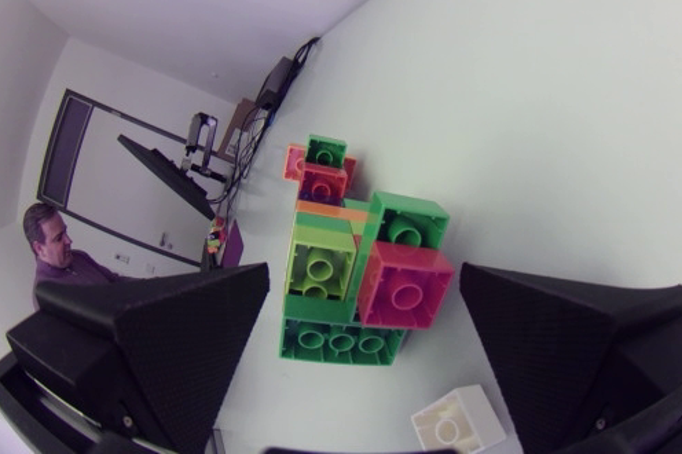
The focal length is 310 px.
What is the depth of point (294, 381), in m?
0.26
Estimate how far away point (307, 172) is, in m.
0.22
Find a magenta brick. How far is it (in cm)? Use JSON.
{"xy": [410, 273], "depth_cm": 12.5}
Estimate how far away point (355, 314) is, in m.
0.15
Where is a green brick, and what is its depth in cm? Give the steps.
Location: (327, 150)
Opposite edges: (306, 147), (344, 155)
Size in the image = √((344 − 306)² + (155 − 147)²) = 39 px
Physical size ≈ 3.1 cm
Distance from the camera = focal length × physical size / size in the image = 310 × 3.1 / 39 = 24.6 cm
